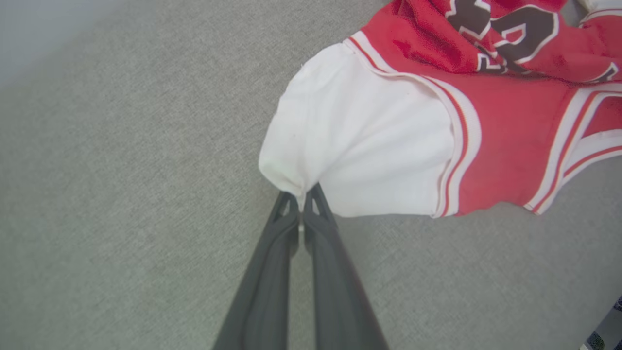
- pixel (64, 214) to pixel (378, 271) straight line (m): 0.236
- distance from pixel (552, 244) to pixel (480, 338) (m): 0.092
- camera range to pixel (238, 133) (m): 0.181
